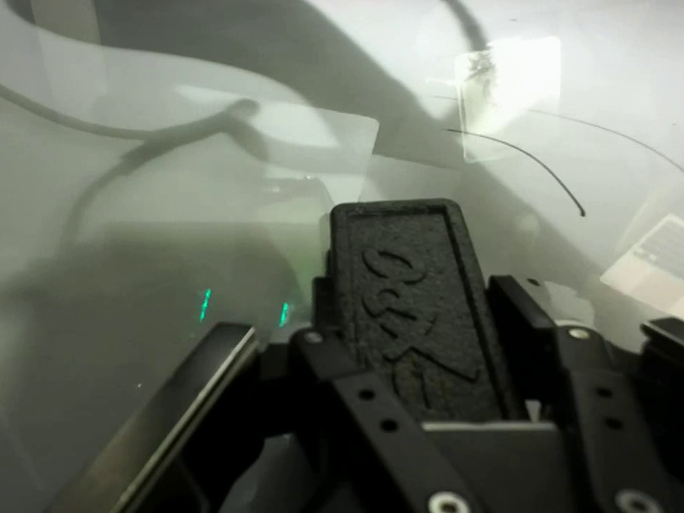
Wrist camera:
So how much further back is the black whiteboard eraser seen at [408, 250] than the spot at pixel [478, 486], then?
0.092 m.
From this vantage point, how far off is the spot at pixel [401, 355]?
0.144 m.
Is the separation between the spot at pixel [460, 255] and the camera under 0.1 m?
No.
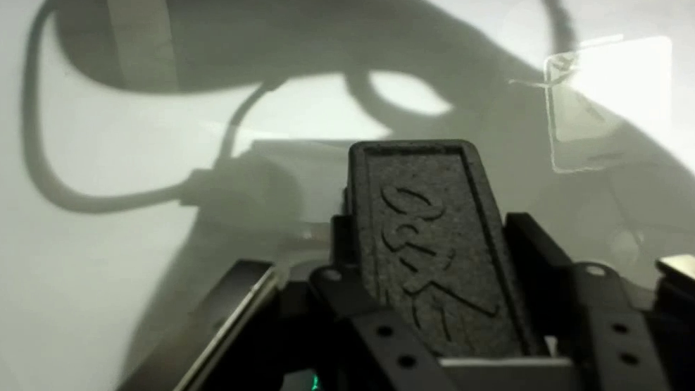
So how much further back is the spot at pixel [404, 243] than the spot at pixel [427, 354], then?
0.067 m.
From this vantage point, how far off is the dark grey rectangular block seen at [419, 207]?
0.168 m.
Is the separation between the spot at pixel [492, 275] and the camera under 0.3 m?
Yes.
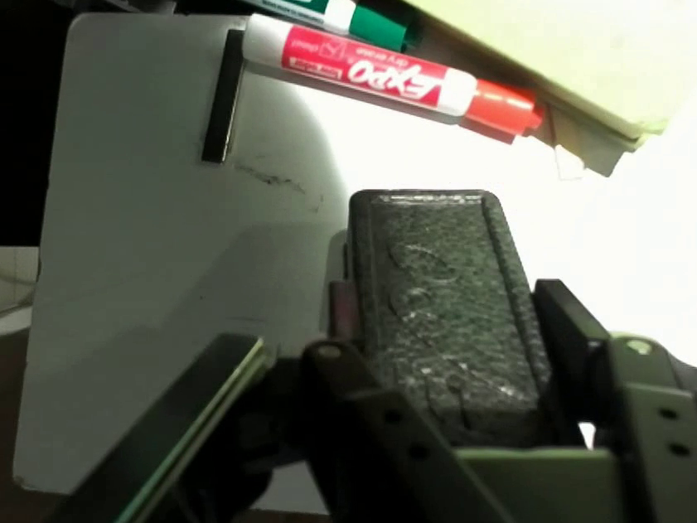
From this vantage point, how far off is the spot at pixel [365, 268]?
0.166 m.
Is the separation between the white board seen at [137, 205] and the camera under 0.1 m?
No.
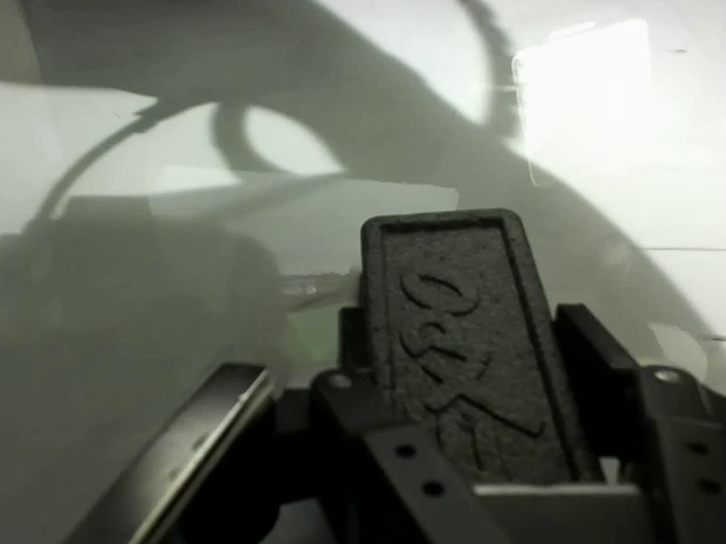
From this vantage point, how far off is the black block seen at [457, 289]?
0.167 m.
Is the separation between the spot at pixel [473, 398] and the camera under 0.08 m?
No.
